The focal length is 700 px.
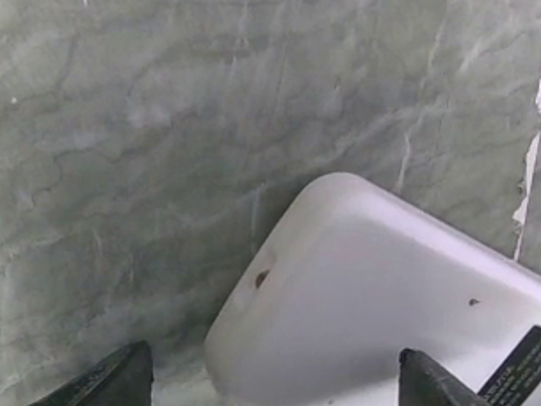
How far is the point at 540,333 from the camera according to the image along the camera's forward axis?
16.1 cm

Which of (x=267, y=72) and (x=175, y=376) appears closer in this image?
(x=267, y=72)

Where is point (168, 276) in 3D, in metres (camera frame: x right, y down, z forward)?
(-0.021, 0.015, 0.144)

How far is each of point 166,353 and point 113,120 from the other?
0.05 metres

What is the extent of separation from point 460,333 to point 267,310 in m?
0.05

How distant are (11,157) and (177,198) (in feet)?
0.10

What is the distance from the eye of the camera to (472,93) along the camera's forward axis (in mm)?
147

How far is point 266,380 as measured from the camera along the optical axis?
14.2 cm

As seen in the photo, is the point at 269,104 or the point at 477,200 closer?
the point at 269,104

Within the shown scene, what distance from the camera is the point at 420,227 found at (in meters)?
0.14

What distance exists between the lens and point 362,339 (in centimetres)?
14.4

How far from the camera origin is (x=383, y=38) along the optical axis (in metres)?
0.14

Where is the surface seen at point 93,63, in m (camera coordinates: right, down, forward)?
(-0.030, -0.023, 0.121)

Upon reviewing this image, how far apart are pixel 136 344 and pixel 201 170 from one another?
0.127 ft

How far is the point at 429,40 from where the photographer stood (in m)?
0.14

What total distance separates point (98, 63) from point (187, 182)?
28 mm

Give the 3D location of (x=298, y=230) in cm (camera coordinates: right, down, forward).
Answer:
(0.5, 0.5, 13.4)

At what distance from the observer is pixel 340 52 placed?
5.28 inches

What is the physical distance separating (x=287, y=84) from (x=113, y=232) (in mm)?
44

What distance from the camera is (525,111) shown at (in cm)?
15.3
